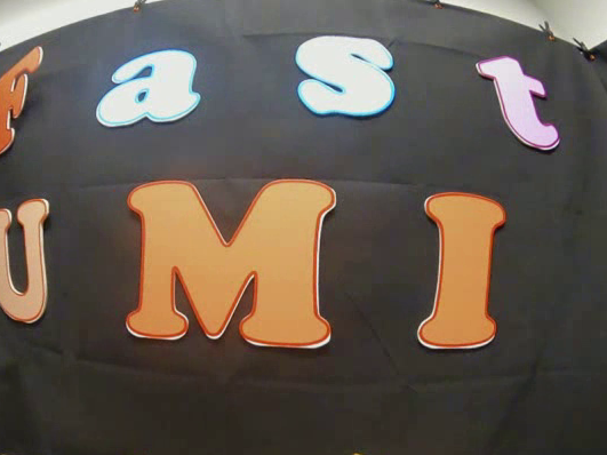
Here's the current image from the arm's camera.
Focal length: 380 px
Under 90 centimetres from the camera, the spot at x=352, y=342?
=> Yep
What's the distance between the spot at x=352, y=342 and the spot at x=320, y=169? Answer in cm. Just the number.
=> 28.9
Any idea how far the spot at x=392, y=48 is from the spot at x=474, y=132? Answer in cm. Just the number.
=> 21.9
